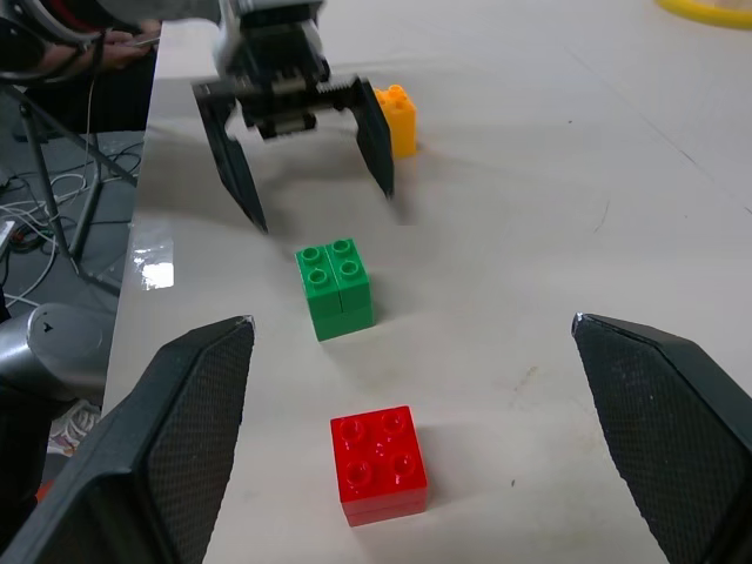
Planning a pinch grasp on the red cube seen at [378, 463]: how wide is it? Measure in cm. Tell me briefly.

Width-wise, the red cube seen at [378, 463] comes in at 3.0 cm.

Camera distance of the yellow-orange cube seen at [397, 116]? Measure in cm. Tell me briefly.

The estimated depth of the yellow-orange cube seen at [397, 116] from the camera is 30.5 cm.

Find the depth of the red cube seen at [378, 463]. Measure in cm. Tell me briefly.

The red cube seen at [378, 463] has a depth from the camera of 16.0 cm.

